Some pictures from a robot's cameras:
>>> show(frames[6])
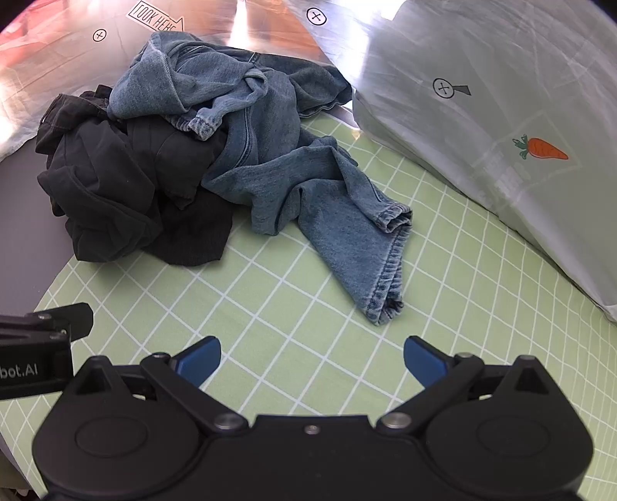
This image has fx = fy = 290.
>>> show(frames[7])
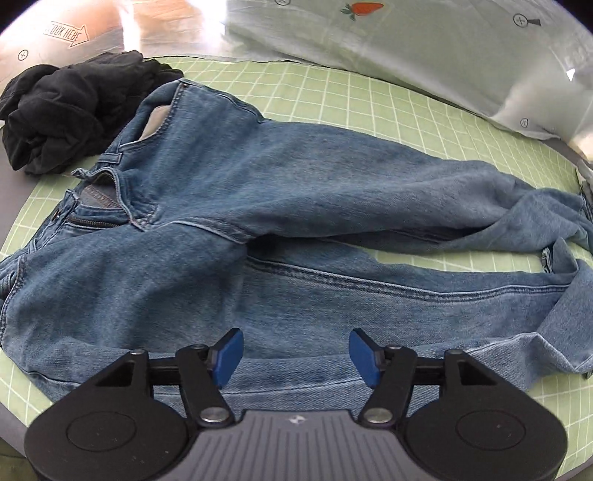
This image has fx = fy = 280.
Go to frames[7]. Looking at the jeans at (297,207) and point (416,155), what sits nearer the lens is the jeans at (297,207).
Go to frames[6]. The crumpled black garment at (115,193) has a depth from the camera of 203mm.
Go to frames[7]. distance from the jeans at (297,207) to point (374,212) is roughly 58mm
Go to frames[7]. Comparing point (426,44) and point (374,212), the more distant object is point (426,44).
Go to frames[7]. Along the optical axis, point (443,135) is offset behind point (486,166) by 127mm.
